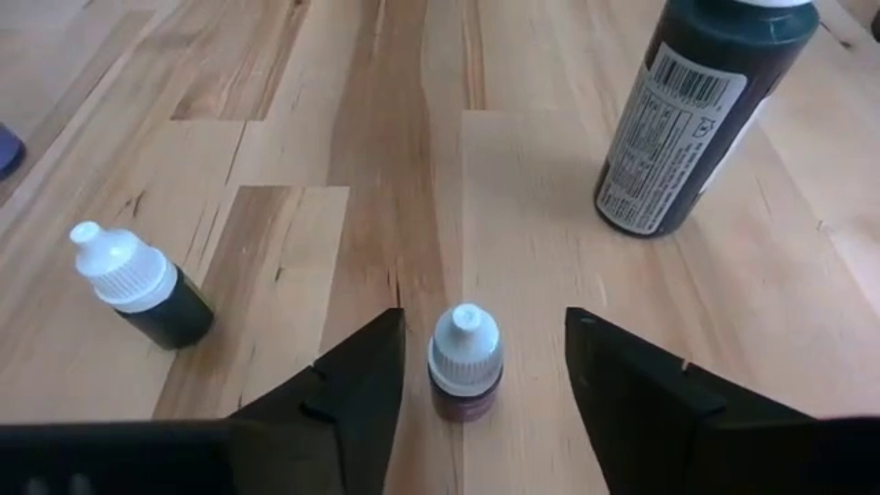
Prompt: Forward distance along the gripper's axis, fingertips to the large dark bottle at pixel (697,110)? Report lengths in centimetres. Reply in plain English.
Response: Measured along the approach axis, the fingertips are short of the large dark bottle at pixel (697,110) by 2.7cm.

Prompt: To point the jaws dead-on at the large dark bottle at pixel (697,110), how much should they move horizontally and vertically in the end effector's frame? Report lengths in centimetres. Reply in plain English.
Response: Aligning the claw with the large dark bottle at pixel (697,110) in gripper coordinates takes 5.6cm to the right and 4.9cm up.

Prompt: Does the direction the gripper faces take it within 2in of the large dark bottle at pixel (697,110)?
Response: nope

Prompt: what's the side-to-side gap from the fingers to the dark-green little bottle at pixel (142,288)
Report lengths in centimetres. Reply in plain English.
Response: With respect to the gripper tips, the lateral displacement of the dark-green little bottle at pixel (142,288) is 8.9cm to the left.

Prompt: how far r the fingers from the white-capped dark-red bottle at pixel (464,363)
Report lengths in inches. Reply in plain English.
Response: The white-capped dark-red bottle at pixel (464,363) is located 0.8in from the end effector's fingertips.

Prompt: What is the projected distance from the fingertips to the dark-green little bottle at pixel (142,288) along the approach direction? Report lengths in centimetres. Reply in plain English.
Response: The forward distance from the fingertips along the tool axis to the dark-green little bottle at pixel (142,288) is 0.7cm.

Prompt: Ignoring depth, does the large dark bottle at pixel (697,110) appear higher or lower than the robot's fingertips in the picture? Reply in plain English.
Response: The large dark bottle at pixel (697,110) is higher in the picture.

